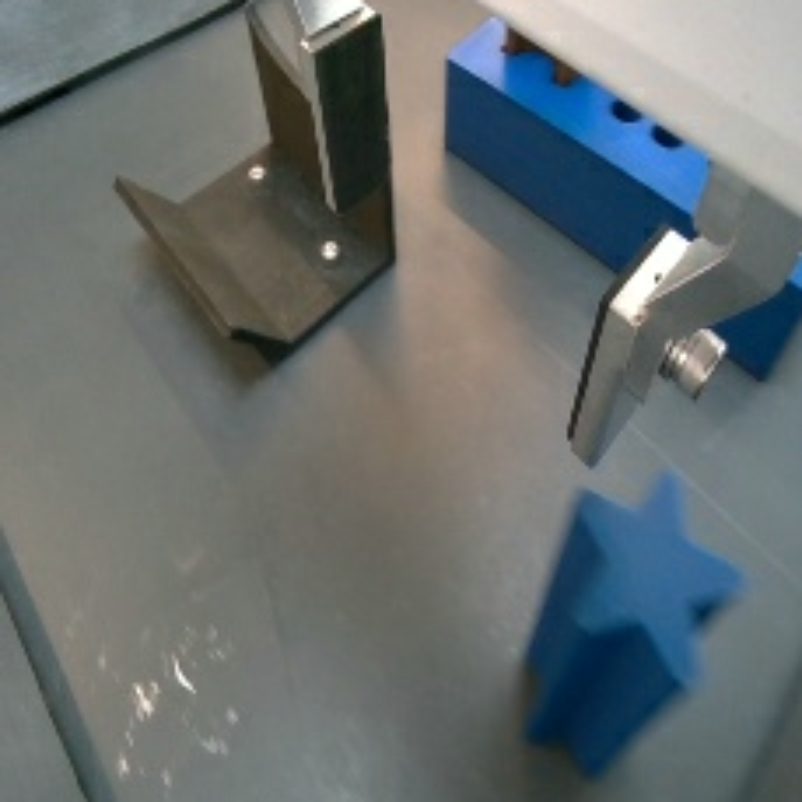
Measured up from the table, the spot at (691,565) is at 3.9 in.
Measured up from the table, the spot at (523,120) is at 1.6 in.
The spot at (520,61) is 1.9 in above the table.
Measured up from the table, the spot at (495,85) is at 1.9 in.
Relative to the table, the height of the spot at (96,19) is 0.9 in.
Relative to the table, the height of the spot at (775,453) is 0.0 in.
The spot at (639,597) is 3.9 in above the table.
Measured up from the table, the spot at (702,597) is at 3.9 in.
